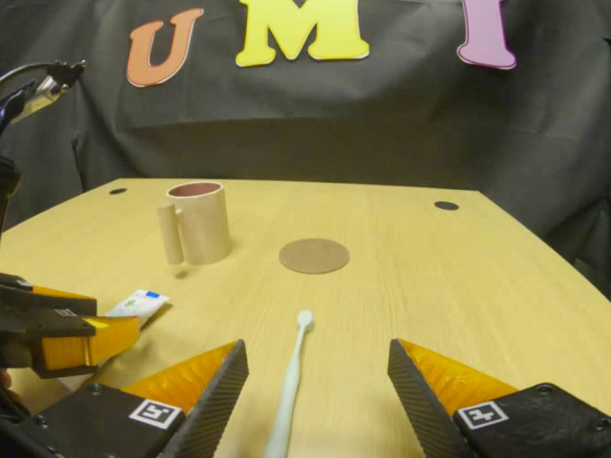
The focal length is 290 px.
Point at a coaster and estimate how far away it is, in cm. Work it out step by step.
Location: (311, 256)
Endpoints: (279, 255), (348, 255)
Size in the image = 348 - 279 = 69 px
Actual size ≈ 8.7 cm
Distance from the camera = focal length × actual size / size in the image = 290 × 8.7 / 69 = 36.6 cm
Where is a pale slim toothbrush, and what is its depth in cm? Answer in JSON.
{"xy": [279, 434], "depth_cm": 13.1}
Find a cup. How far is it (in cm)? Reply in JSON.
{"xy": [191, 213], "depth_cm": 29.8}
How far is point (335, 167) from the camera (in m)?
0.687
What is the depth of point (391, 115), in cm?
61.1
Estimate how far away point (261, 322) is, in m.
0.243
